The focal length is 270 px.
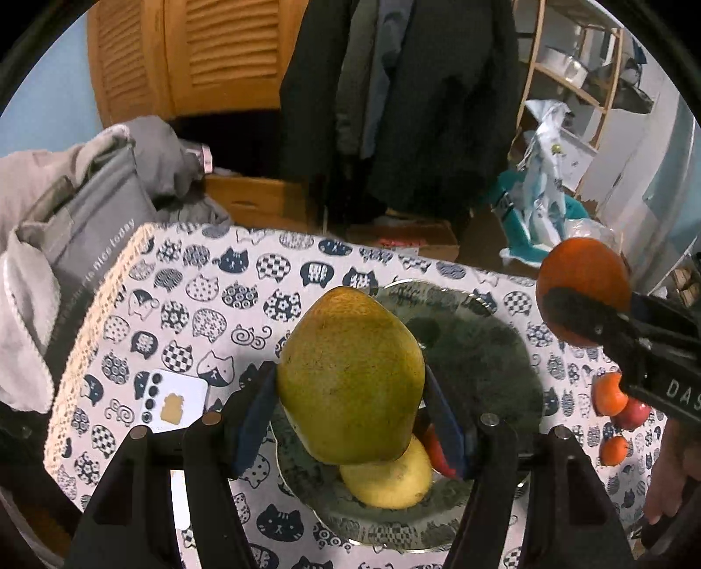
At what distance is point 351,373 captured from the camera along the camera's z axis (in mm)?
91

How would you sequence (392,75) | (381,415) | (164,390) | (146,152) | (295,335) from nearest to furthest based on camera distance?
1. (381,415)
2. (295,335)
3. (164,390)
4. (392,75)
5. (146,152)

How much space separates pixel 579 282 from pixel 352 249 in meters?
0.25

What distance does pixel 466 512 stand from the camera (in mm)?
44

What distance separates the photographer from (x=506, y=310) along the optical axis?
0.29m

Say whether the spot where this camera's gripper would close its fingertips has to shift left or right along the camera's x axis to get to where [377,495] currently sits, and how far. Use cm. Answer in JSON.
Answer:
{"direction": "right", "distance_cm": 2.0}

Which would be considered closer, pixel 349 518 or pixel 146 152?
pixel 349 518

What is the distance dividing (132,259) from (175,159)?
332mm

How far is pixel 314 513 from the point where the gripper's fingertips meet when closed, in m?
0.12

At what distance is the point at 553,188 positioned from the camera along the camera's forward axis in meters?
0.40

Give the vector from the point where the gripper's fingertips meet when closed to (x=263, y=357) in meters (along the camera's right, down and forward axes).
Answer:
(-0.087, 0.029, 0.130)

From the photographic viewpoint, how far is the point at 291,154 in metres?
0.48

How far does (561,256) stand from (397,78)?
1.264 feet

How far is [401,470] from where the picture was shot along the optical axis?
154 mm

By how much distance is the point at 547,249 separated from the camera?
45.9 cm

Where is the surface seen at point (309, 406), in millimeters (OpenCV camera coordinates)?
(-14, 40, 91)

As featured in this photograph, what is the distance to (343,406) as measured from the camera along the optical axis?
3.43 inches

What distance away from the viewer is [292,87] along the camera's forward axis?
0.38m

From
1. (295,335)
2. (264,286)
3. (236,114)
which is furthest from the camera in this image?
(236,114)

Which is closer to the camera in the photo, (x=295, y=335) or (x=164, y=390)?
(x=295, y=335)

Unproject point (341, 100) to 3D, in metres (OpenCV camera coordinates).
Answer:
(-0.012, -0.341, 0.381)

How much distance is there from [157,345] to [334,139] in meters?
0.45

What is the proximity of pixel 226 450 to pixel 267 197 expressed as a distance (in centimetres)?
72.4

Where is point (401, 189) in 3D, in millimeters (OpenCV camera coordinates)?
(99, -199, 471)

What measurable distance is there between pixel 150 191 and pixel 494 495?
2.245 ft

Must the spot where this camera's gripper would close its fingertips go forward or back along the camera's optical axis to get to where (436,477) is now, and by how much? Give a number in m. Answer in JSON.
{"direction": "forward", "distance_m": 0.071}
